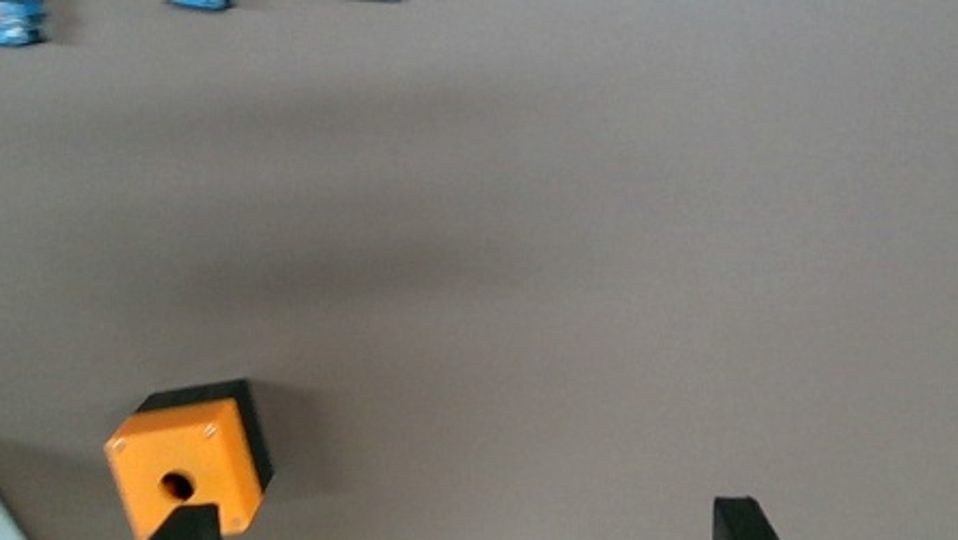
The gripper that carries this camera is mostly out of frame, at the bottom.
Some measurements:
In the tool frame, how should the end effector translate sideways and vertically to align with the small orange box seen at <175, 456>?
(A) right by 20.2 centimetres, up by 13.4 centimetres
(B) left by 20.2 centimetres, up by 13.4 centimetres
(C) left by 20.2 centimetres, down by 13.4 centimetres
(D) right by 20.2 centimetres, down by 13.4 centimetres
C
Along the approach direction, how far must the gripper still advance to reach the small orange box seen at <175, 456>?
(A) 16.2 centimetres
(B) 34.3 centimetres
B
